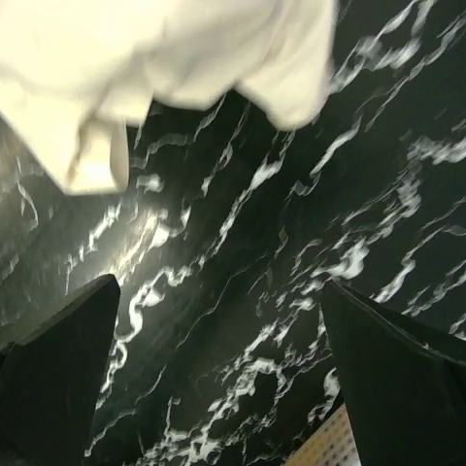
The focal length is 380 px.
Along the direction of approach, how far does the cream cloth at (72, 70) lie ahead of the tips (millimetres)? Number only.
143
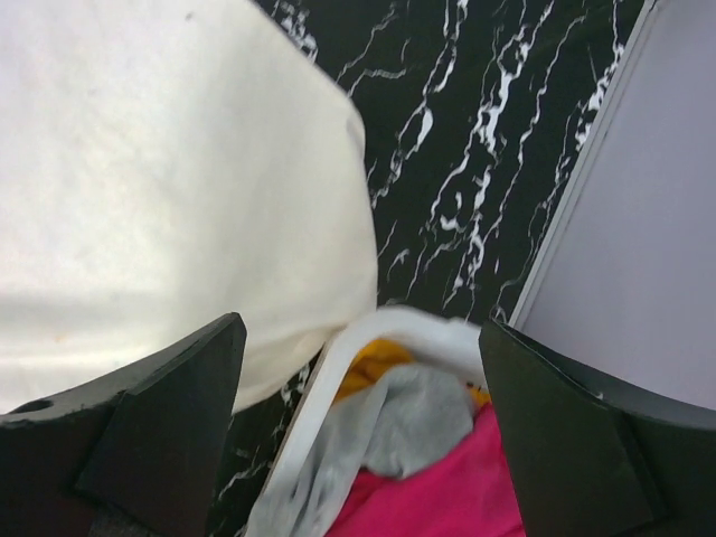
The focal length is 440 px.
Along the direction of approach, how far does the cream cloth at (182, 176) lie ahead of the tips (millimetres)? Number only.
149
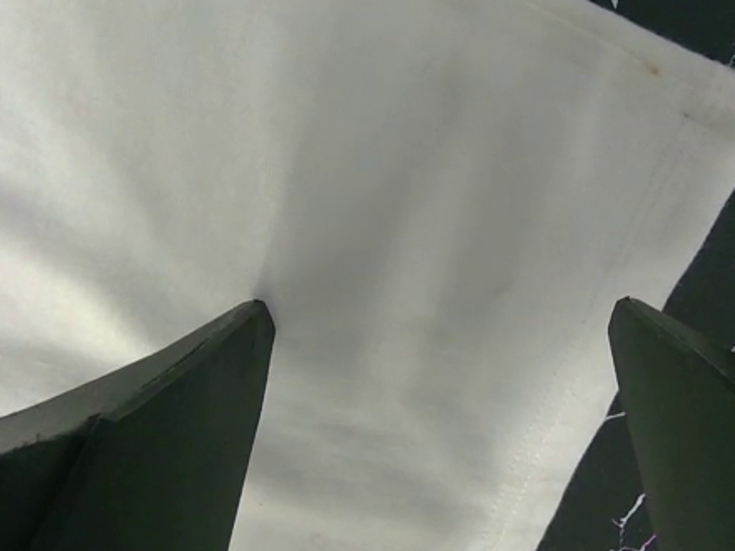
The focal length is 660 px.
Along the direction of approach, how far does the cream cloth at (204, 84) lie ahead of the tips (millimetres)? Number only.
27
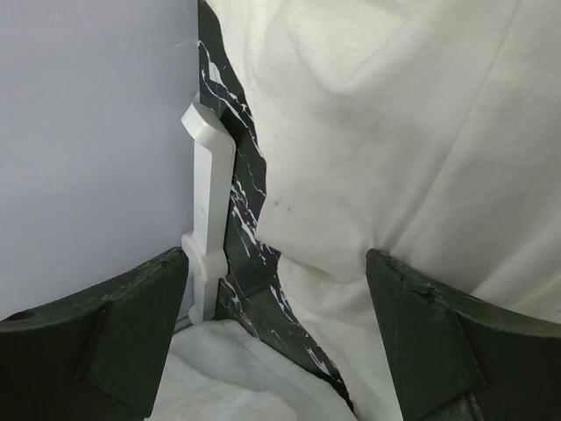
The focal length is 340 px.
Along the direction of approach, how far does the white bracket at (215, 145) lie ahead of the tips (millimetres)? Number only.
98
